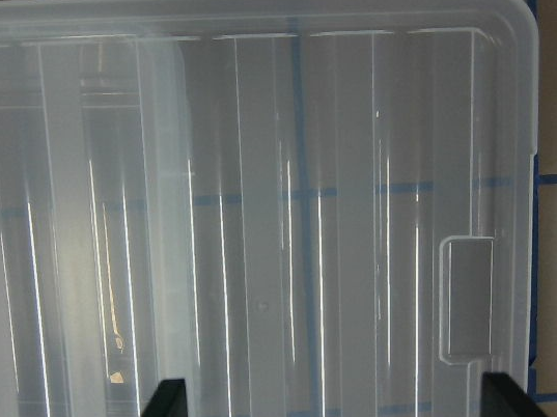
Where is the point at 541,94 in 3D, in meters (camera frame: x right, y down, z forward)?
(0.266, -0.115, 0.478)

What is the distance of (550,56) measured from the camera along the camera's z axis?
47.3 centimetres

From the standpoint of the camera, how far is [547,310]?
503mm

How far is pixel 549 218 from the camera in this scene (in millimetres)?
492

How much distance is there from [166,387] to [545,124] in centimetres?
47.6

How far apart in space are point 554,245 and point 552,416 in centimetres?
19.2

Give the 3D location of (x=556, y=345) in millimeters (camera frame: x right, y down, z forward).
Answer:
(300, 148, 507)

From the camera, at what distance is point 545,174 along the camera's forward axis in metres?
0.487

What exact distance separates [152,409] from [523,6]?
0.985 ft

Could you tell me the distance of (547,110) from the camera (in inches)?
18.87

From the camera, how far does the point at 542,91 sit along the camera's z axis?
0.477m

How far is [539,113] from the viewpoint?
48.0 cm

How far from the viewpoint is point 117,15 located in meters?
0.315

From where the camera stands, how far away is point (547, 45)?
472 mm

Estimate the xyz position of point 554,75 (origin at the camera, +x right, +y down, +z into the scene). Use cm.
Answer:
(27.7, -13.4, 47.5)
